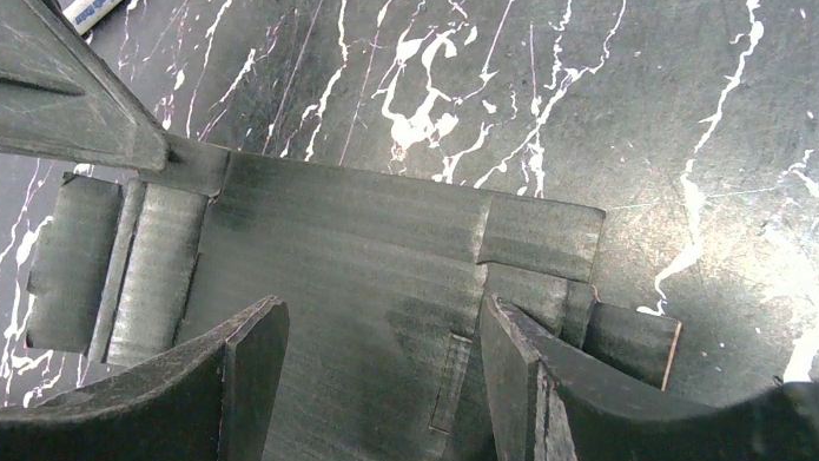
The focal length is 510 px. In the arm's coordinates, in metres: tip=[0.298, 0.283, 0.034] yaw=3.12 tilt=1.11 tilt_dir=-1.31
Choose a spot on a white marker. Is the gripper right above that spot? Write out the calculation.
White marker: at (92, 0)
Spot straight below the gripper: (414, 311)
Error right in the picture: about -0.186 m
Error up in the picture: about 0.171 m
Picture right, in the arm's axes = (cos(yaw), sin(yaw)) = (cos(3.12), sin(3.12)) = (-1.000, 0.022)
Picture up, in the arm's axes = (-sin(yaw), cos(yaw)) = (-0.022, -1.000)
Move = error right * picture right + error up * picture up = -0.186 * (-1.000, 0.022) + 0.171 * (-0.022, -1.000) = (0.182, -0.175) m
Goal = tip + move = (0.298, 0.283) + (0.182, -0.175) = (0.480, 0.108) m
Distance to move = sqrt(0.182^2 + (-0.175)^2) = 0.252 m
Lined up (within 0.02 m)? 0.252 >= 0.02, so no
